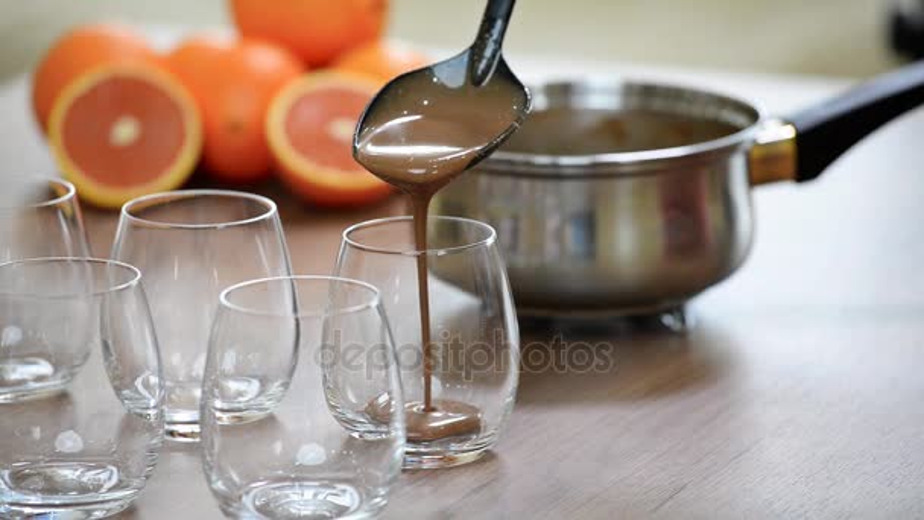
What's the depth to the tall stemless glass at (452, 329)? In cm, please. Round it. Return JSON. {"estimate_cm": 79}
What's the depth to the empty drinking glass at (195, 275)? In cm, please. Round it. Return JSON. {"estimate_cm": 83}
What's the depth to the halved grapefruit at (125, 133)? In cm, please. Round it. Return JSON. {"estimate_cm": 116}
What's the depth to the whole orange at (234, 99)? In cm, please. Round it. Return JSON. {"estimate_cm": 116}
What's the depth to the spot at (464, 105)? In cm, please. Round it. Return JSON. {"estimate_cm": 85}
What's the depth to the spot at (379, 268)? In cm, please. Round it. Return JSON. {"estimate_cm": 79}
